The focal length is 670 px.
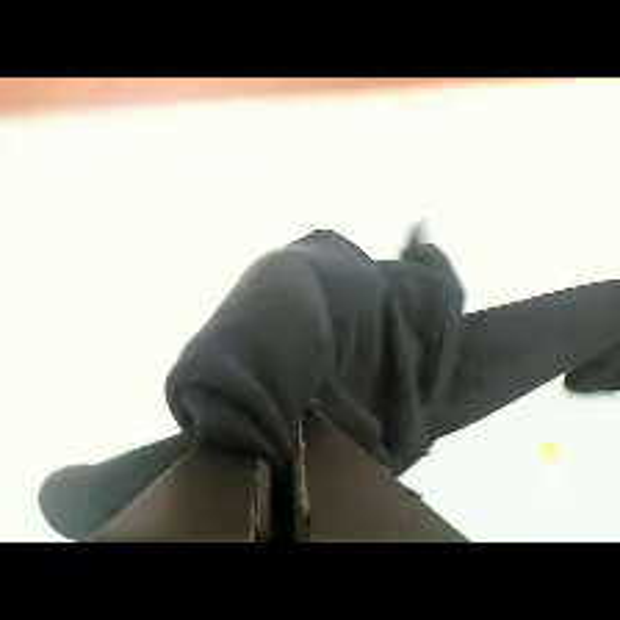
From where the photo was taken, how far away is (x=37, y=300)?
0.586m

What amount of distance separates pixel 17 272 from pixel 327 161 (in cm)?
41.0

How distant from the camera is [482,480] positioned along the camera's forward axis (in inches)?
28.78

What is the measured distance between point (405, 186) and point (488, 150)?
0.706 feet

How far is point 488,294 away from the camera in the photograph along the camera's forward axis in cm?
86.8

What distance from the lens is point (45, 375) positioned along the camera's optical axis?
0.564 m

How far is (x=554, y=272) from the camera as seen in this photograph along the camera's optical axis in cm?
95.6

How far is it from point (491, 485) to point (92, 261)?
484 millimetres

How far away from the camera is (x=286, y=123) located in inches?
32.50

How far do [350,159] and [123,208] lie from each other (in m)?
0.325

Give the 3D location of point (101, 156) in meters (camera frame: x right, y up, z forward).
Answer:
(-0.189, 0.166, 0.671)

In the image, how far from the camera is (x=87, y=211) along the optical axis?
2.101 ft

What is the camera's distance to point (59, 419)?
556 millimetres

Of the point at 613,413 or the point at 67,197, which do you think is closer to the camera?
the point at 67,197

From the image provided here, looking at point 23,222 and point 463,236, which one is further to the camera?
point 463,236

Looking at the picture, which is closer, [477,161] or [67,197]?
[67,197]

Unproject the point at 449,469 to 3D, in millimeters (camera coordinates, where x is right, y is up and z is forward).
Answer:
(174, -160, 717)

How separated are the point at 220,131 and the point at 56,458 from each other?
1.380 feet

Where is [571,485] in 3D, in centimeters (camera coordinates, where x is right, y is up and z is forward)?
(33.5, -19.6, 78.7)

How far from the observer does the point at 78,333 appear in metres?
0.592

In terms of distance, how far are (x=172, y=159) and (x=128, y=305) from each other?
0.608 feet
